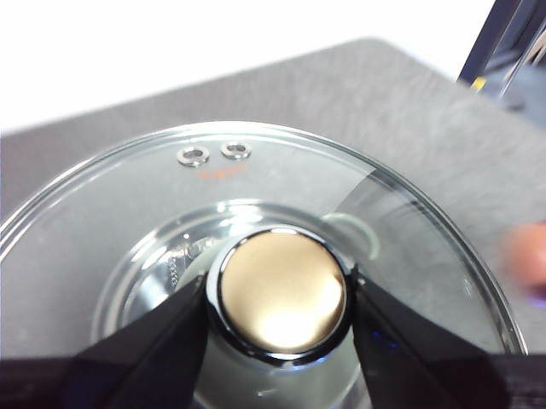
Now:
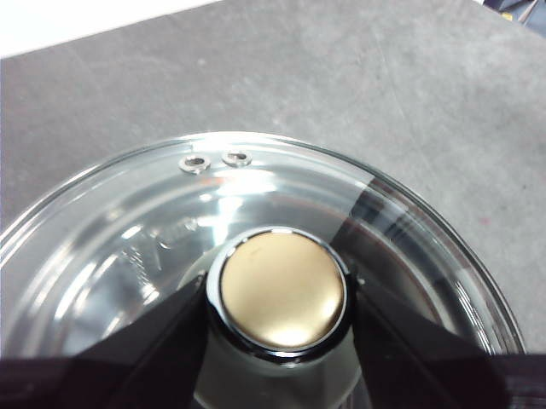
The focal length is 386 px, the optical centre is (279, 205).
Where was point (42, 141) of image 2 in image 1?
hidden
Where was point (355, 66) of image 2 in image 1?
[338, 127]
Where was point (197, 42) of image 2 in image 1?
[213, 107]
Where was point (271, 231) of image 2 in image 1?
moved
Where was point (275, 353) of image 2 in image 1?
moved
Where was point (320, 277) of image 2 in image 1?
moved
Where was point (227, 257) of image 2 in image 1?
moved
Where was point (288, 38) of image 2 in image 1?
[286, 104]
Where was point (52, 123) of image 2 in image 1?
hidden
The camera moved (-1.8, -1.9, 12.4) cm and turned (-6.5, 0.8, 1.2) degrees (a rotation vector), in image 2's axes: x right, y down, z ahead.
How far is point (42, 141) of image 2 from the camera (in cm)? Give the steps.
In image 1: hidden, so can't triangulate
Estimated depth ≈ 44.0 cm
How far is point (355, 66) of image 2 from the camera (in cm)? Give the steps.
In image 1: (338, 127)
Lens distortion: small
Corrected for the turn = (338, 127) rotated by (6.5, -0.8, -1.2) degrees = (332, 79)
Shift in x = 332 - 355 = -23 px
Pixels from centre = 332 - 279 = 53 px
Depth = (focal length * move right - pixels from centre * move ahead) / shift = (386 * (-1.8) - 53 * 12.4) / (-23) = (-694.8 - 657.2) / (-23) = -1352 / (-23) = 58.8 cm
